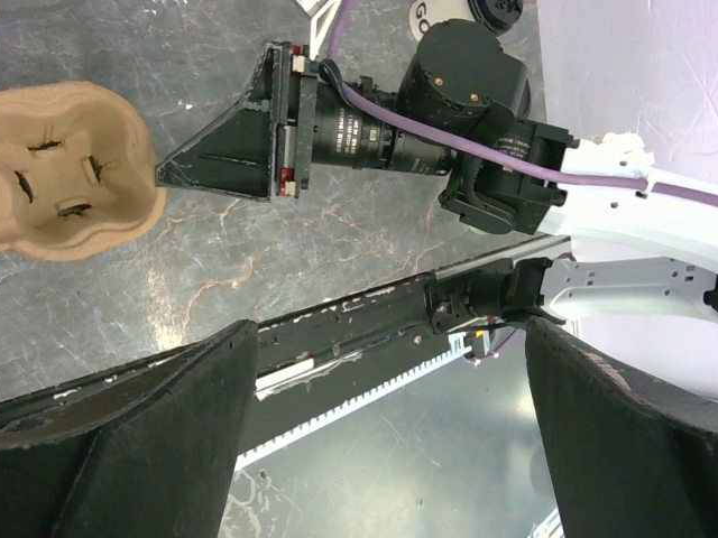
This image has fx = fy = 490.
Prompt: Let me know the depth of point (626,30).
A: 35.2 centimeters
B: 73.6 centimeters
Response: B

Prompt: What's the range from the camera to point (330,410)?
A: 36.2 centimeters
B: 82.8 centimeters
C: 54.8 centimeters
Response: C

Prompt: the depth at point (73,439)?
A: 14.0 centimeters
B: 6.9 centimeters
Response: B

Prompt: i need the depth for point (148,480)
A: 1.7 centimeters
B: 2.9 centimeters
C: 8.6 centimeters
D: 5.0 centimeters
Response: C

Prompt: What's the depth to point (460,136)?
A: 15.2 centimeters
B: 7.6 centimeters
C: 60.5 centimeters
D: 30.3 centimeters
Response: D

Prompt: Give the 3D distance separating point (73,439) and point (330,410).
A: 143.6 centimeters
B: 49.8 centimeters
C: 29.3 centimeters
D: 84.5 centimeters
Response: B

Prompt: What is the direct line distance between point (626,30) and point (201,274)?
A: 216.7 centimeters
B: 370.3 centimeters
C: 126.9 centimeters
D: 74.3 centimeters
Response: D

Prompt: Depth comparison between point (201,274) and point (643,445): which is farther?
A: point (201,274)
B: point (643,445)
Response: A

